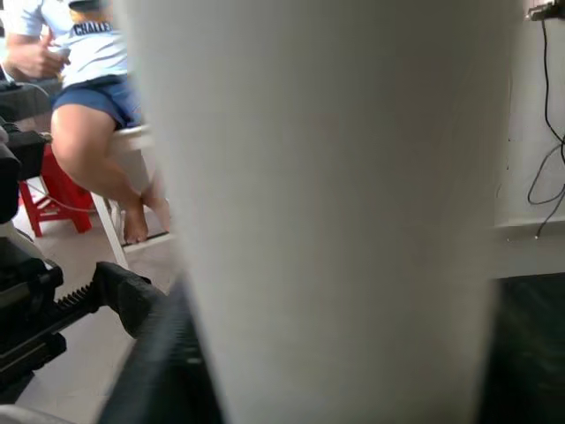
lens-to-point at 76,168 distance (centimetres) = 91.8
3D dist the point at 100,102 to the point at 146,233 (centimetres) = 41.5
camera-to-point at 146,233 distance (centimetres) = 114.1
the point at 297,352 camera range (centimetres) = 6.2
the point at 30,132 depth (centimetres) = 17.3
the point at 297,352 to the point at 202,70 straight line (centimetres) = 4.8
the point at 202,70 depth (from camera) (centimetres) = 4.7
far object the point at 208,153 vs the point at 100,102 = point at 100,102
